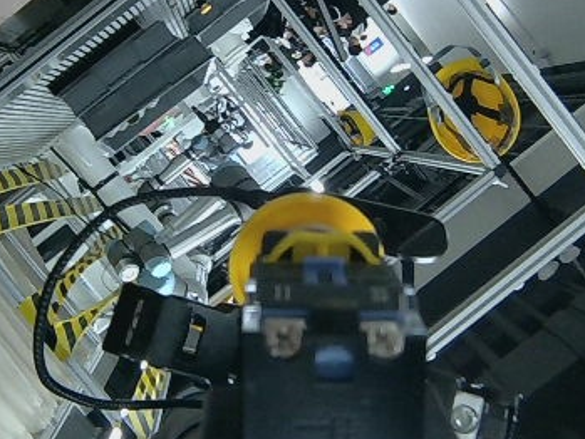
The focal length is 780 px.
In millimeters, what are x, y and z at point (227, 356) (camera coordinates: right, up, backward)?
(-26, -54, -312)

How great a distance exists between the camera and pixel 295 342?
0.134 metres

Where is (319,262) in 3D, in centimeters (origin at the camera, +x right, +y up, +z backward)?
(0.5, -0.8, -15.4)

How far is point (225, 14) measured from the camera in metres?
2.501

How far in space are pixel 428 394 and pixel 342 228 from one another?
54 mm

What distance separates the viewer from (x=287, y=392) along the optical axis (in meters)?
0.134

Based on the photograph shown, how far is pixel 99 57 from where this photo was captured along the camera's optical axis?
2.081 meters

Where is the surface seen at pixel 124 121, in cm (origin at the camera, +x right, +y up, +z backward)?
(-47.2, 27.5, -215.5)

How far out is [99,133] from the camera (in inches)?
82.74

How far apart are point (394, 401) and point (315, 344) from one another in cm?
1.6

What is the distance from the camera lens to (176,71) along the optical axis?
2137 mm

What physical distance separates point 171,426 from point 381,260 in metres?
0.426

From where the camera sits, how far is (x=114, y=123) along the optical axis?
209.9 cm

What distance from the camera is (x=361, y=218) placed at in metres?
0.191

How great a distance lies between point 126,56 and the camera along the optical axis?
6.806 feet
